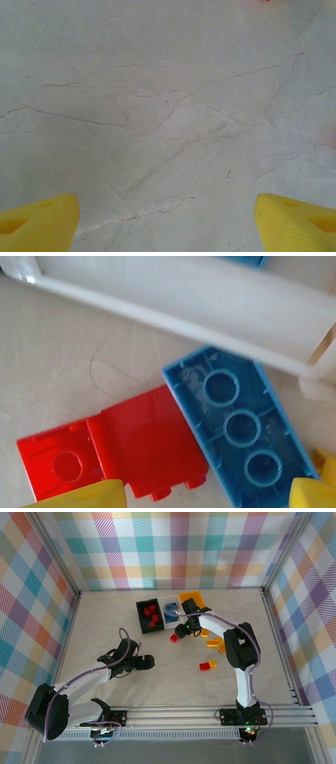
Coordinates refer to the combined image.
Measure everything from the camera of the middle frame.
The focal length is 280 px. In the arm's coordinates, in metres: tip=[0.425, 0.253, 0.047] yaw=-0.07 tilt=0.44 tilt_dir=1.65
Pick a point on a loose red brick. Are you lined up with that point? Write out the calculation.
Loose red brick: at (120, 448)
Where the gripper would land: (209, 477)
Gap right in the picture: about -0.035 m
Gap up in the picture: about 0.012 m
Picture right, in the arm's axes = (cos(yaw), sin(yaw)) = (cos(-0.07), sin(-0.07)) = (0.998, -0.070)
Picture up, in the arm's axes = (-sin(yaw), cos(yaw)) = (0.070, 0.998)
Move = gap right * picture right + gap up * picture up = -0.035 * (0.998, -0.070) + 0.012 * (0.070, 0.998) = (-0.034, 0.014) m
New position = tip + move = (0.425, 0.253) + (-0.034, 0.014) = (0.391, 0.267) m
Length of the move = sqrt((-0.034)^2 + 0.014^2) = 0.037 m
Lined up (within 0.02 m)? 0.037 >= 0.02, so no
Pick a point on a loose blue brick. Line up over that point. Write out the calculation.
Loose blue brick: at (237, 430)
Where the gripper would land: (209, 477)
Gap right in the picture: about 0.011 m
Gap up in the picture: about 0.019 m
Picture right, in the arm's axes = (cos(yaw), sin(yaw)) = (cos(-0.07), sin(-0.07)) = (0.998, -0.070)
Picture up, in the arm's axes = (-sin(yaw), cos(yaw)) = (0.070, 0.998)
Move = gap right * picture right + gap up * picture up = 0.011 * (0.998, -0.070) + 0.019 * (0.070, 0.998) = (0.012, 0.018) m
New position = tip + move = (0.425, 0.253) + (0.012, 0.018) = (0.437, 0.271) m
Length of the move = sqrt(0.012^2 + 0.018^2) = 0.022 m
Lined up before moving (within 0.02 m)? 0.022 >= 0.02, so no
